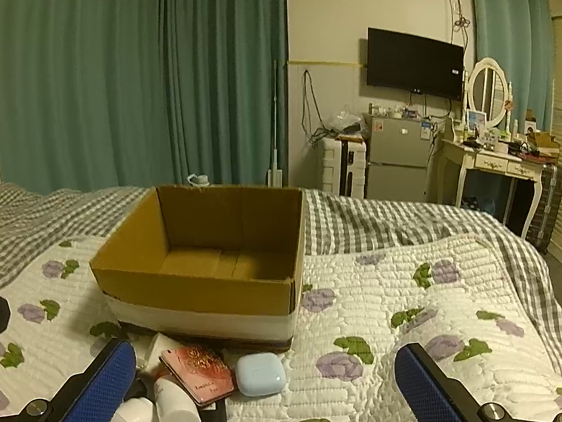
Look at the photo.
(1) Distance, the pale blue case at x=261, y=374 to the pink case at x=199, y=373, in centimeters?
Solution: 6.0 centimeters.
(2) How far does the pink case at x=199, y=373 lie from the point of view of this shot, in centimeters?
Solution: 28.1 centimeters.
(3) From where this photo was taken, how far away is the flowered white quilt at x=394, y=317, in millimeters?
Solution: 365 millimeters.
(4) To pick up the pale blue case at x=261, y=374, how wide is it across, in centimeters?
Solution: 4.8 centimeters.
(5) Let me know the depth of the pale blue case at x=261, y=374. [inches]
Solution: 11.3 inches.
